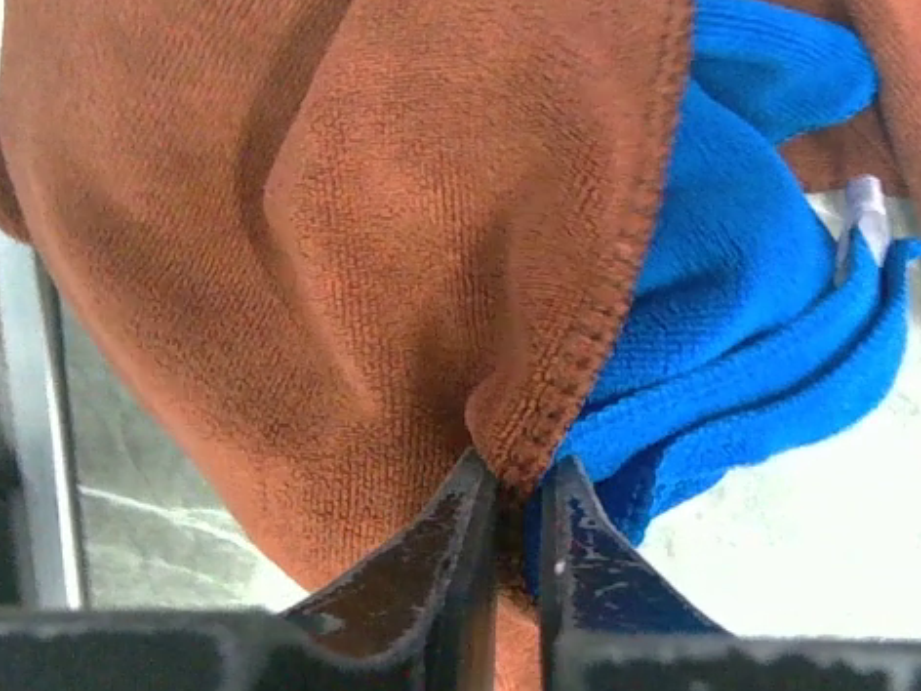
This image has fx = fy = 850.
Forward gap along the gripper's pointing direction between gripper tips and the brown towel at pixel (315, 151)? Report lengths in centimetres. approx. 3 centimetres
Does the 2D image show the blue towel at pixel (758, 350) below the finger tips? no
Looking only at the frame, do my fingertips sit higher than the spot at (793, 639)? yes
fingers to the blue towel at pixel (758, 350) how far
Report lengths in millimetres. approx. 50 millimetres
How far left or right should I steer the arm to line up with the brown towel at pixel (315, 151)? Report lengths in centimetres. 4 centimetres left
